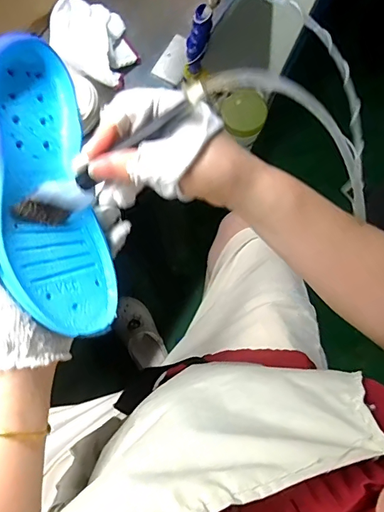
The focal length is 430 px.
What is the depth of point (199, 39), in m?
0.54
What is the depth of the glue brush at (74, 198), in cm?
31.0
